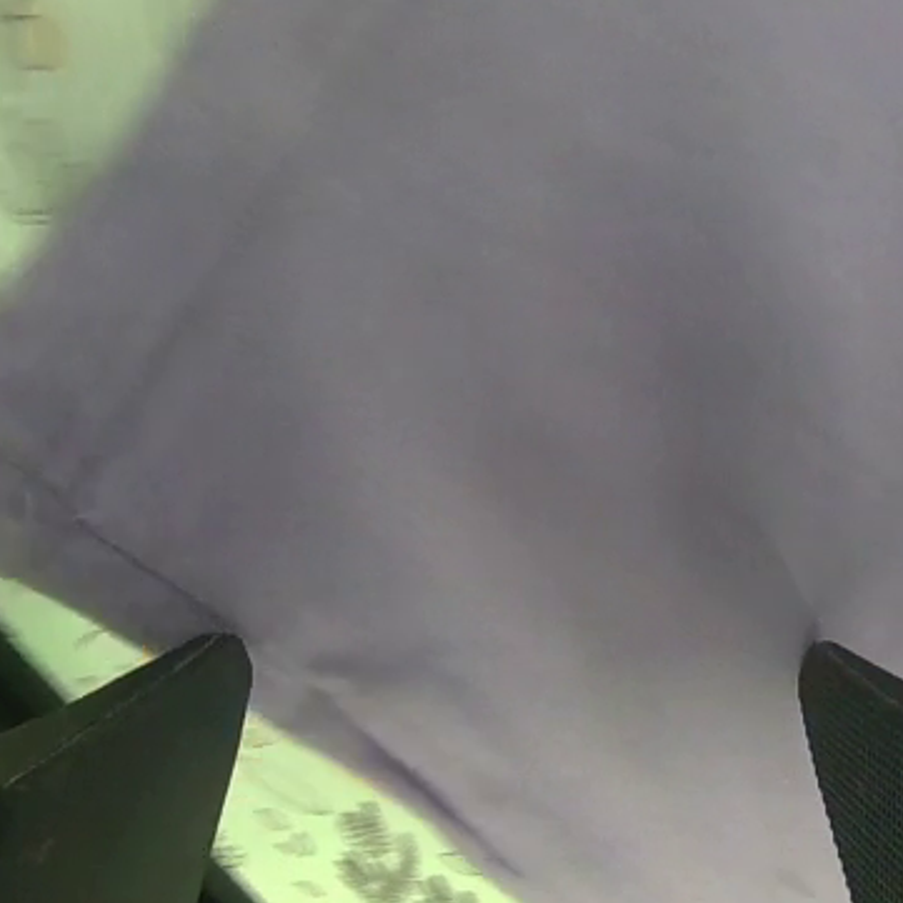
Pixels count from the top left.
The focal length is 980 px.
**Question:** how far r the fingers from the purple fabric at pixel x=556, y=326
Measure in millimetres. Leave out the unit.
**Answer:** 51

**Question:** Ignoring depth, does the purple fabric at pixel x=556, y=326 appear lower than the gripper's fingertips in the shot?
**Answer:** no

